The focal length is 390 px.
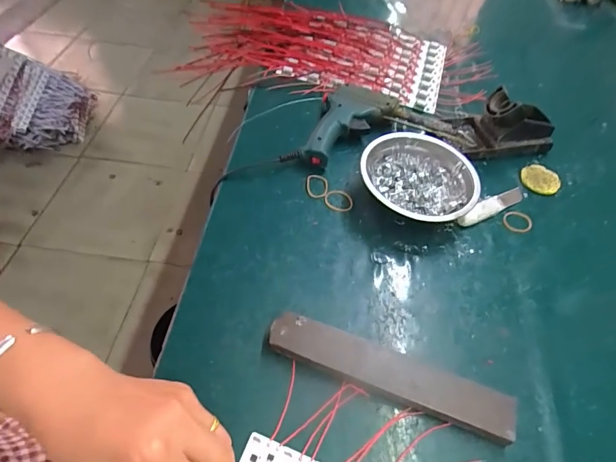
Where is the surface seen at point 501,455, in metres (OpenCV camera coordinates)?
(0.147, 0.171, 0.299)

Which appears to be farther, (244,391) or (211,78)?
(211,78)

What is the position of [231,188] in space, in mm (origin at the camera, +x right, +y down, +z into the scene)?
(-89, -49, 454)

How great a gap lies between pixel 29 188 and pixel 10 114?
0.912 ft

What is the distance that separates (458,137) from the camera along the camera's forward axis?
0.490 m

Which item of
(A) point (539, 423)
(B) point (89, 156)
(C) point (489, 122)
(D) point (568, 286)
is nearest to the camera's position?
(A) point (539, 423)

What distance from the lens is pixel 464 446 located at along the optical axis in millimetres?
301

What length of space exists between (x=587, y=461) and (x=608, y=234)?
0.265 m

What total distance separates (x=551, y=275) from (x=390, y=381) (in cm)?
22.0

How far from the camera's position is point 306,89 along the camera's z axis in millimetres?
558

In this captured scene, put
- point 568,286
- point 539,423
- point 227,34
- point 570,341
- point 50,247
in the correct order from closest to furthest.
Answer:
point 539,423, point 570,341, point 568,286, point 227,34, point 50,247

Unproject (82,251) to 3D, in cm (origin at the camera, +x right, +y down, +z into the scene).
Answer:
(-71.5, 6.6, 124.7)

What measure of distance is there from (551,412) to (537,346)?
0.183 ft

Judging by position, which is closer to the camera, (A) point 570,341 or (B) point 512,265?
(A) point 570,341

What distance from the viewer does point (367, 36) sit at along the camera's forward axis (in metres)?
0.632

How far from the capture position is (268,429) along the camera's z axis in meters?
0.298

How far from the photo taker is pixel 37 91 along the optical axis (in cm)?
150.9

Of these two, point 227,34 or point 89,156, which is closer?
point 227,34

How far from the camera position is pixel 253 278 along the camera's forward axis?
38.9 cm

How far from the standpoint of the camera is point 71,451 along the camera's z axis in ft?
0.739

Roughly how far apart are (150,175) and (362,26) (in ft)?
3.827

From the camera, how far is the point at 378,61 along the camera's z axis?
59.2 centimetres

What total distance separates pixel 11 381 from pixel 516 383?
0.375 metres
